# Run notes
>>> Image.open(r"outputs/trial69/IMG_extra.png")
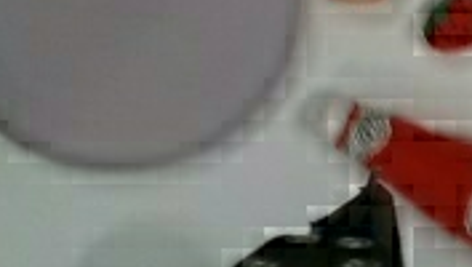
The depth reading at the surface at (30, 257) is 23.3 inches.
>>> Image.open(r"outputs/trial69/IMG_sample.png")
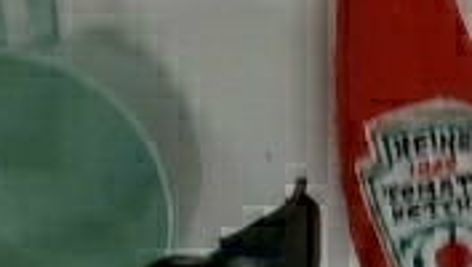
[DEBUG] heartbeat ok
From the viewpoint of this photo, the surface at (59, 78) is 14.7 inches away.
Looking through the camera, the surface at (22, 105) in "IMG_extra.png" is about 22.8 inches away.
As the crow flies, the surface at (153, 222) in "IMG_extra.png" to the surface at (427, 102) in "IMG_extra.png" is 8.1 inches.
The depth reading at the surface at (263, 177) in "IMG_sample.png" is 14.0 inches.
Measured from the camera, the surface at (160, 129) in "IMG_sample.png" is 13.9 inches away.
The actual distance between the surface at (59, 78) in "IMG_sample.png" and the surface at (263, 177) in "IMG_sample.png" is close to 3.9 inches.
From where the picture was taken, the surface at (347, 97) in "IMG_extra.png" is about 22.3 inches away.
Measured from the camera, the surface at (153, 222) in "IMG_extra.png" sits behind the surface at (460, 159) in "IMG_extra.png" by 3.4 inches.
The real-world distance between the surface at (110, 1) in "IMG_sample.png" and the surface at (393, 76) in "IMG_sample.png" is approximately 5.2 inches.
